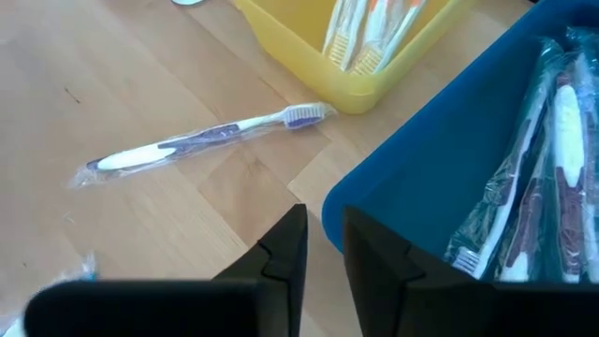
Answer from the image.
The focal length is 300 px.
Input: Which is the closer of the two, the spot at [87, 89] or the spot at [371, 173]?
Output: The nearer one is the spot at [371, 173].
Input: At what distance from the camera does the spot at [507, 230] appear?
Output: 18.9 cm, roughly.
Input: Give me the difference in range between the spot at [156, 199] and the spot at [511, 185], the first being farther.
Output: 3.0 cm.
Input: What distance separates the spot at [398, 17] from the camera?
Output: 20.0 cm.
Input: Find the depth of the spot at [248, 124].
Output: 22.7 cm.
